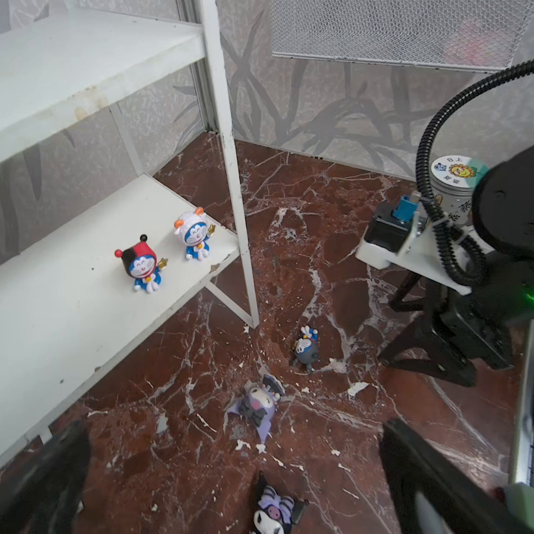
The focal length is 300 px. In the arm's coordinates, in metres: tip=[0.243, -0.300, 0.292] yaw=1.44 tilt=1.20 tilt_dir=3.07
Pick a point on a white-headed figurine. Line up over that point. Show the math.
White-headed figurine: at (193, 230)
Spot straight below the gripper: (273, 512)
Offset right in the image ~ -0.047 m
Offset up in the image ~ 0.182 m
Image right, in the arm's axes = (cos(yaw), sin(yaw)) = (cos(1.44), sin(1.44)) = (0.130, 0.991)
Image up, in the arm's axes = (-sin(yaw), cos(yaw)) = (-0.991, 0.130)
Move = offset right * image right + offset up * image up = -0.047 * (0.130, 0.991) + 0.182 * (-0.991, 0.130) = (-0.186, -0.023) m
Goal = tip + move = (0.243, -0.300) + (-0.186, -0.023) = (0.057, -0.323) m
Length of the move = sqrt((-0.186)**2 + (-0.023)**2) = 0.187 m
Lined up already (within 0.02 m)? 0.187 >= 0.02, so no
